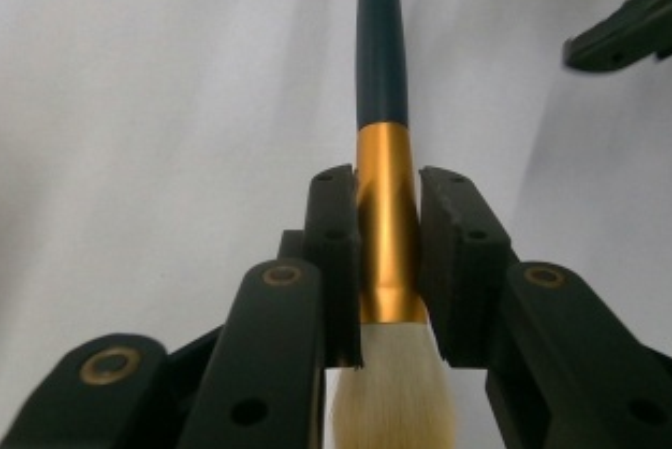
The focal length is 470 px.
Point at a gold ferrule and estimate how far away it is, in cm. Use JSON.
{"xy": [387, 213], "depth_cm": 10.1}
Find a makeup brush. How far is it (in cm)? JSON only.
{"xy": [393, 417], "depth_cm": 9.2}
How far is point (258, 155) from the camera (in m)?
0.169
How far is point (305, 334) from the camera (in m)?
0.066
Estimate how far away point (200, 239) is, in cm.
16.7
